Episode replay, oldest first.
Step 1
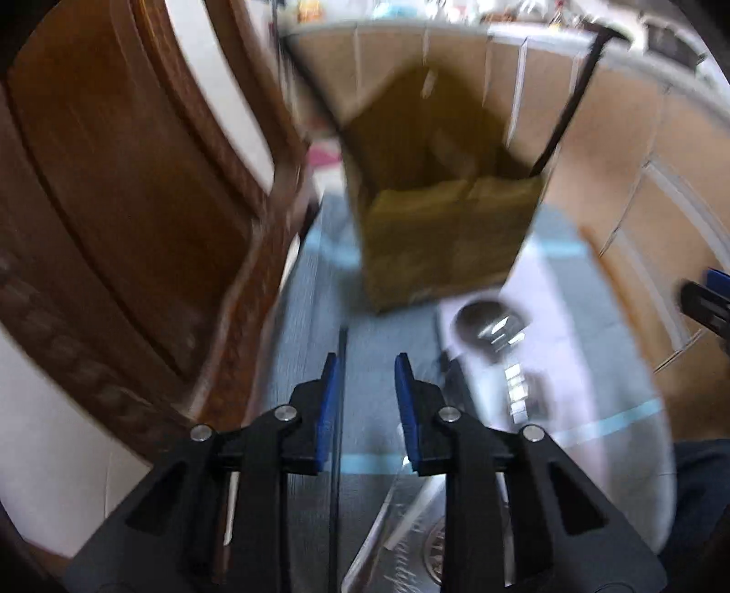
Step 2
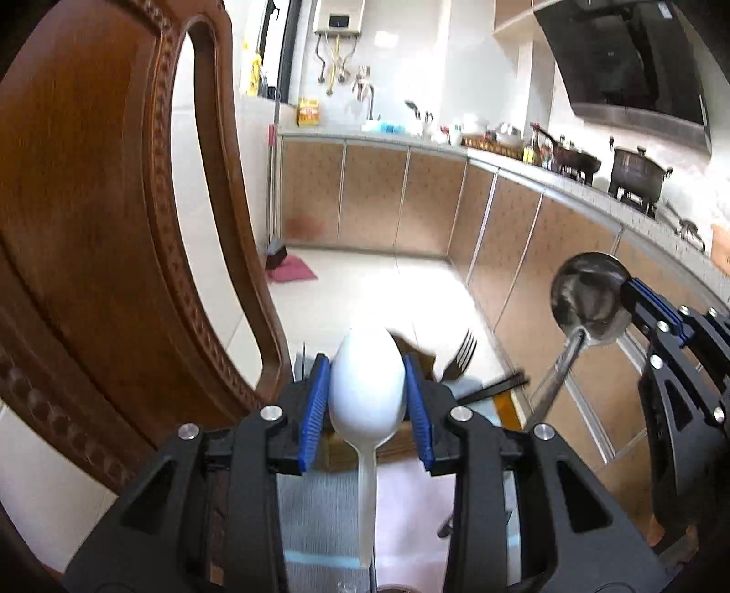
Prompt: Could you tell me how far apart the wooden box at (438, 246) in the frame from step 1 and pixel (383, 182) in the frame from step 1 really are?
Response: 6.8 cm

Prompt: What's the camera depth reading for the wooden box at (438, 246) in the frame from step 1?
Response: 20.9 cm

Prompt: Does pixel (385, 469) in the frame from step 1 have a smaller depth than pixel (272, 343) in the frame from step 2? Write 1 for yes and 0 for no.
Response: 1

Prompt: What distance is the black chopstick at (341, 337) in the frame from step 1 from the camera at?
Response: 23.8 cm

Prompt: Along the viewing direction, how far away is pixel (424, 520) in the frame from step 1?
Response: 13.9 cm

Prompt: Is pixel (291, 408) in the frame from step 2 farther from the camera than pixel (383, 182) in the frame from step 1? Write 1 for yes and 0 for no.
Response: 0

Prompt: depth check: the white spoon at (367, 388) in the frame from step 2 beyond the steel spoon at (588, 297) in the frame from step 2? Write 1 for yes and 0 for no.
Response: 0

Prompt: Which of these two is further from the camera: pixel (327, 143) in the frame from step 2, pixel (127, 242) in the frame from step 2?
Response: Pixel (327, 143) in the frame from step 2

